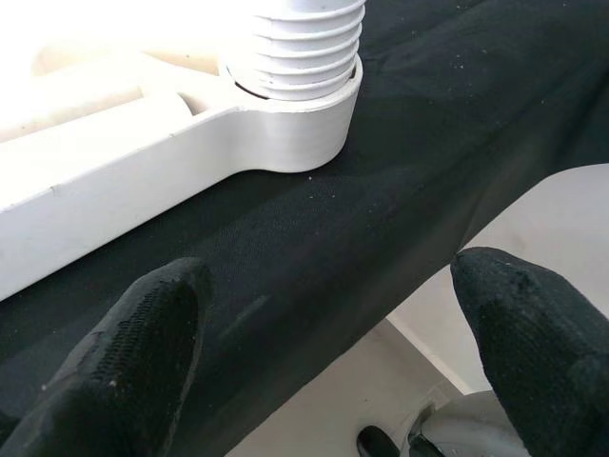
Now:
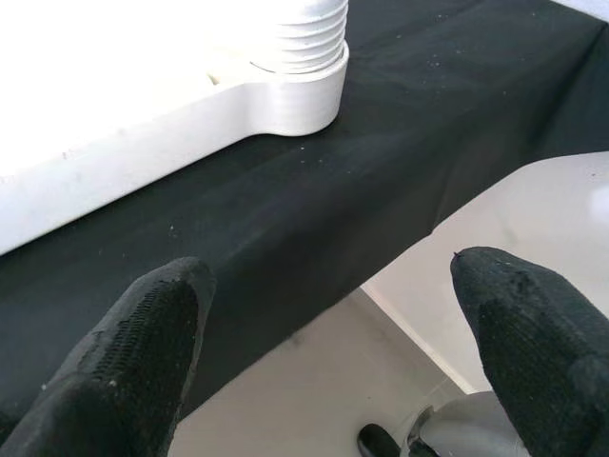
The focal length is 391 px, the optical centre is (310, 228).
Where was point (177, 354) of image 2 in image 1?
on the gripper
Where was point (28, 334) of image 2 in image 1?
out of view
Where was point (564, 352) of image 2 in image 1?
on the gripper
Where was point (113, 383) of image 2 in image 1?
on the gripper
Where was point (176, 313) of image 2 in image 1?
on the gripper
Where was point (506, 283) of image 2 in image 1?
on the gripper
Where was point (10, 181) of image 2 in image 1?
out of view
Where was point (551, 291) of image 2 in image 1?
on the gripper
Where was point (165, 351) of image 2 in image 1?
on the gripper
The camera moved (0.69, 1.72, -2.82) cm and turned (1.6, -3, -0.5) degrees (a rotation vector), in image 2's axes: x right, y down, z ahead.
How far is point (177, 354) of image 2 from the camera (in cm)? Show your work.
Same point in image 1: it moves with the camera, so can't triangulate
Depth by eye ~ 7.7 cm
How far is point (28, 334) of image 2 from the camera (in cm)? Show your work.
Same point in image 1: out of view, so can't triangulate
Depth by eye ~ 16.2 cm
